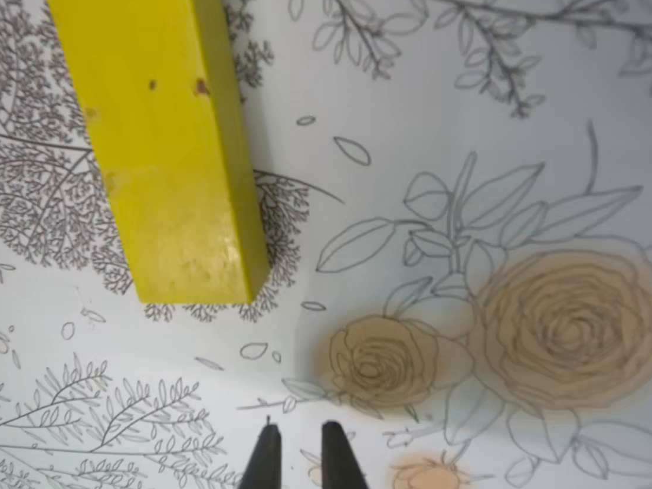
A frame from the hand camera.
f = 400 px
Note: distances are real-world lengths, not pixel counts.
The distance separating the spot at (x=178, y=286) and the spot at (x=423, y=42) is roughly 67 mm.
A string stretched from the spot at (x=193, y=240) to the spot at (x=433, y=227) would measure 50 mm.
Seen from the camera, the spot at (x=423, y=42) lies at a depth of 72 mm.
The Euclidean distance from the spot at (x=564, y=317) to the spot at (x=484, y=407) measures 28 mm.
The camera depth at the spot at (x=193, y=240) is 80 mm.
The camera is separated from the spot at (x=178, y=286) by 85 mm.
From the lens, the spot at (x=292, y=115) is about 81 mm away.
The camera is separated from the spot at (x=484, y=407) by 103 mm.
